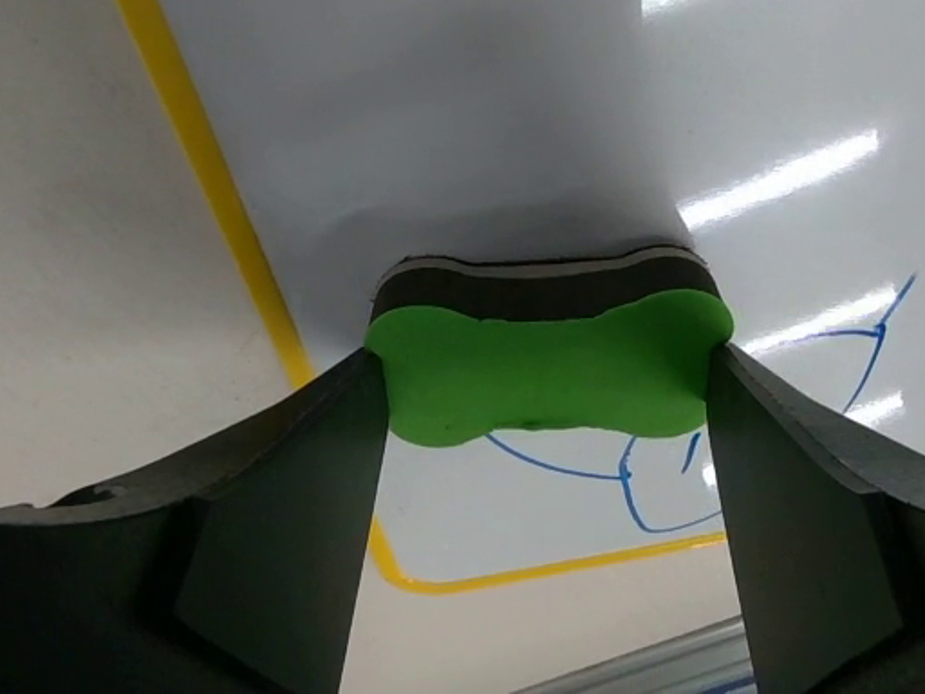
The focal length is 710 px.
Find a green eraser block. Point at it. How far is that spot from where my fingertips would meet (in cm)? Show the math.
Where the fingertips would meet: pixel (547, 353), depth ≈ 14.9 cm
Green eraser block: pixel (472, 373), depth ≈ 14.2 cm
Ahead = object depth - fingertip depth = 14.2 - 14.9 = -0.7 cm
Right of the fingertips ≈ -1.5 cm
Down from the fingertips ≈ 0.3 cm
Distance = sqrt(ahead^2 + right^2 + down^2) = sqrt((-0.7)^2 + (-1.5)^2 + 0.3^2) = 1.7 cm
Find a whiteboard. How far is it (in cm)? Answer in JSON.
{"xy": [822, 56], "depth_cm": 13.1}
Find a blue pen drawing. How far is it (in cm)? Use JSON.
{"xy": [878, 331], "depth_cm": 18.5}
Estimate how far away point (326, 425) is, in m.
0.103
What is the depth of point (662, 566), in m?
0.250
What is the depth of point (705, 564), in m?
0.254
